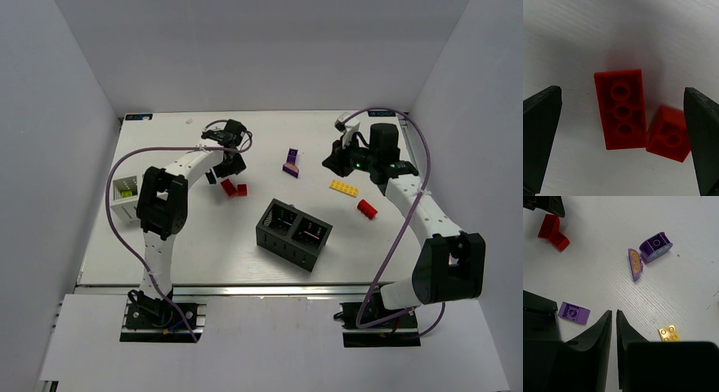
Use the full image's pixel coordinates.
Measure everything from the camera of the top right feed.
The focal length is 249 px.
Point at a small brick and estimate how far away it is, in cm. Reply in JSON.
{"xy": [668, 134], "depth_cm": 18.4}
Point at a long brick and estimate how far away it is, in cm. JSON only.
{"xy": [620, 108], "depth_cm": 17.9}
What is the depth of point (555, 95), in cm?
14.0
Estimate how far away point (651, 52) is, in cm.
18.2
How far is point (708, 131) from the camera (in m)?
0.100
